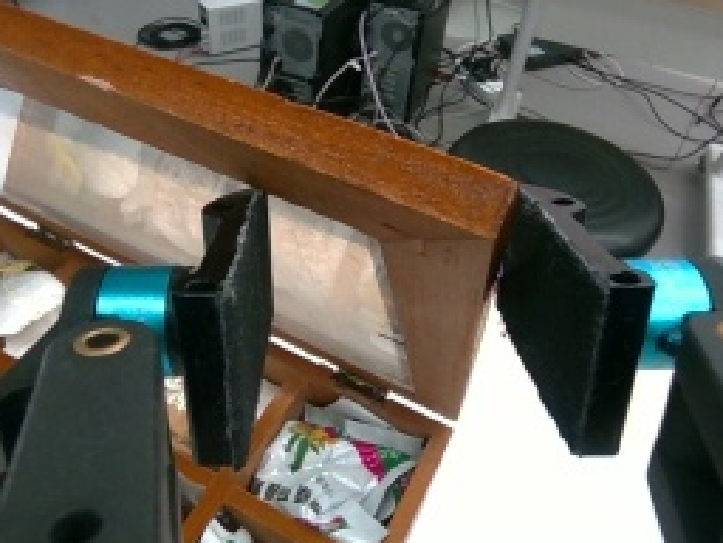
Q1. Locate the lid and estimate the distance from the camera (cm).
A1. (165,117), 12.5 cm

